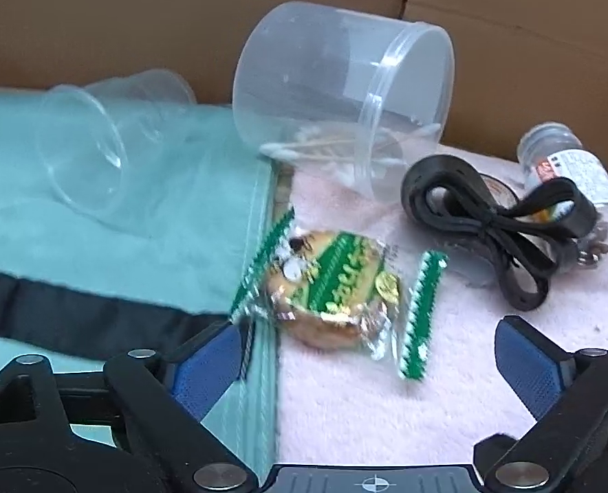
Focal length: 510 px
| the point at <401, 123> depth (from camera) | 28 cm |
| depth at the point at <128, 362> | 10 cm |
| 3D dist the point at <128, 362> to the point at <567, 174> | 22 cm |
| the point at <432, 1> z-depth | 27 cm |
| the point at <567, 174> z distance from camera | 23 cm |
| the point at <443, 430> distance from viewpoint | 18 cm |
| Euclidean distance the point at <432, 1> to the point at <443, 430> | 23 cm |
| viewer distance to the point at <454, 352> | 20 cm |
